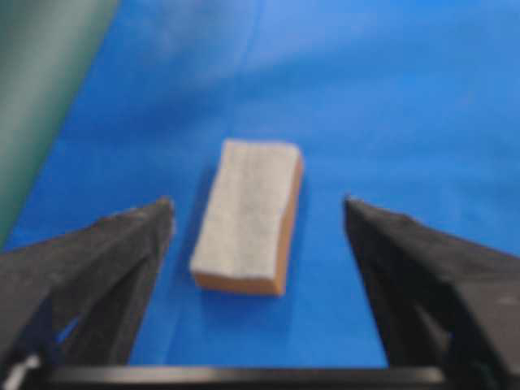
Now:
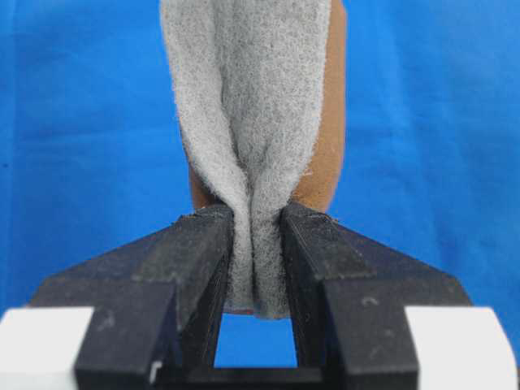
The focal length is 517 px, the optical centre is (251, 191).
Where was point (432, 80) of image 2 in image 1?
out of view
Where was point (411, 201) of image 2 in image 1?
out of view
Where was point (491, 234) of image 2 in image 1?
out of view
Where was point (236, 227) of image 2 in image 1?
moved
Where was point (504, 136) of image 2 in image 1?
out of view
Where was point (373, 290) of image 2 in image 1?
on the gripper
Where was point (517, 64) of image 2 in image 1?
out of view
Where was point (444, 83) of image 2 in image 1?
out of view
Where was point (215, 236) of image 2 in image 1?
on the gripper
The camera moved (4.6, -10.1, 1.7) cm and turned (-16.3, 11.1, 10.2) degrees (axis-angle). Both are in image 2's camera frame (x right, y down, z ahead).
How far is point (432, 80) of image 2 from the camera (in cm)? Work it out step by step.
Match in image 1: out of view, so can't triangulate
Depth by eye ≈ 34.3 cm
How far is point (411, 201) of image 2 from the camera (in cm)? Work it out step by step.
Match in image 1: out of view, so can't triangulate
Depth by eye ≈ 32.2 cm
